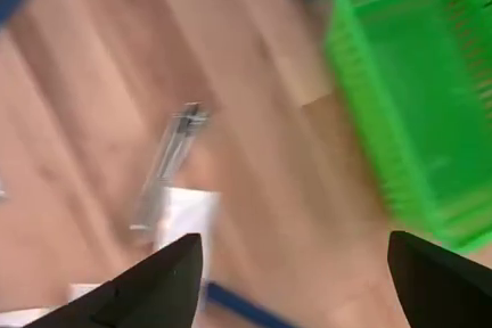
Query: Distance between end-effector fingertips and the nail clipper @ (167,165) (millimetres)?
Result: 127
